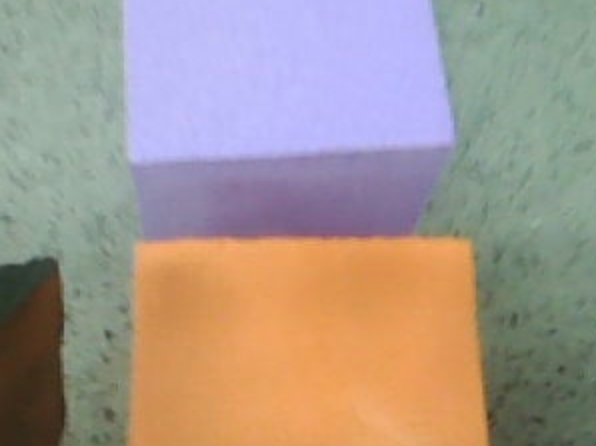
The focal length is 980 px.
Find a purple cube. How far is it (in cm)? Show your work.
Position in the image: (289, 113)
Edges: (126, 63), (440, 58)
Apparent size = √((440 - 126)² + (63 - 58)²) = 314 px
Real size ≈ 6.0 cm
Depth = focal length × real size / apparent size = 980 × 6.0 / 314 = 18.7 cm
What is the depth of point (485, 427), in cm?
15.9
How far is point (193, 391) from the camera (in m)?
0.159
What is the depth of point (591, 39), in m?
0.268
